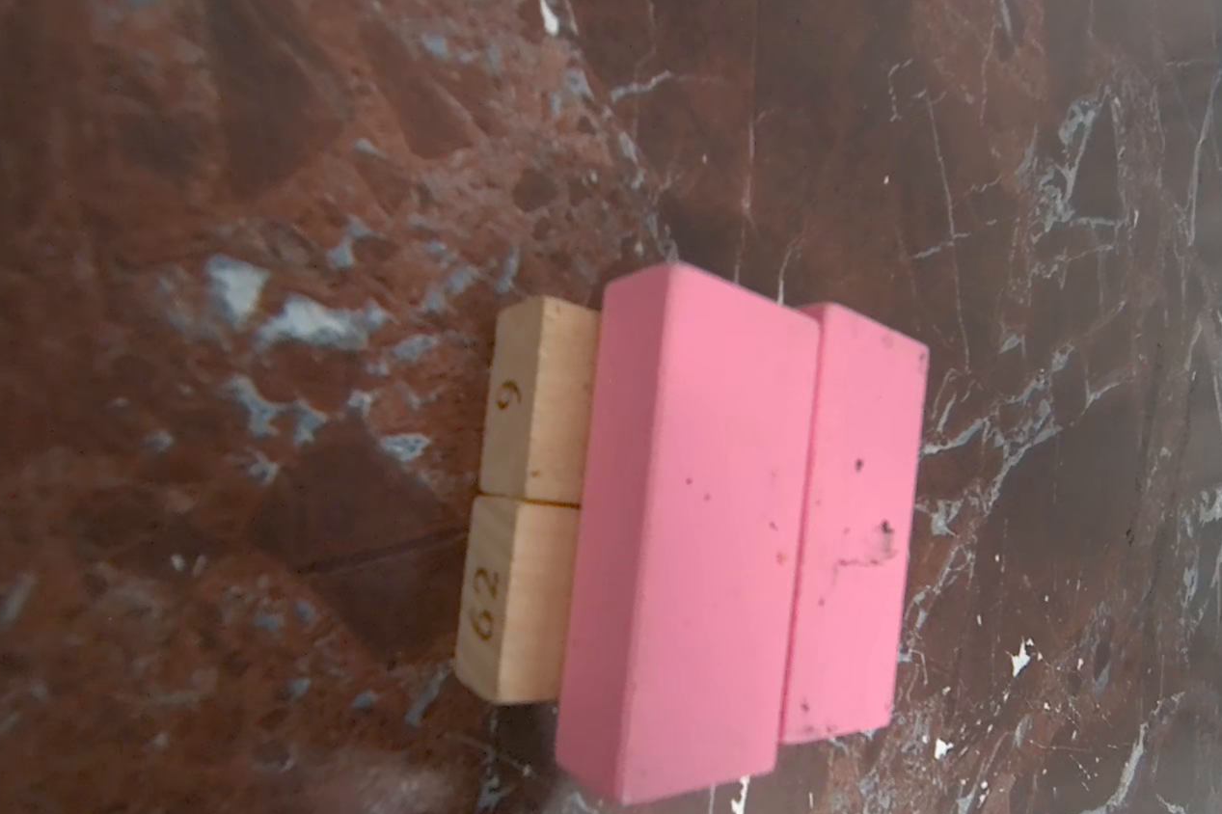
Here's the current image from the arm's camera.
Confirm or deny: the pink bar at (693, 486) is wider than 50 millimetres.
Answer:
no
Please tell me the depth of the pink bar at (693, 486) as seen from the camera. In mm, please. Reply in plain English.
Answer:
Somewhere near 80 millimetres.
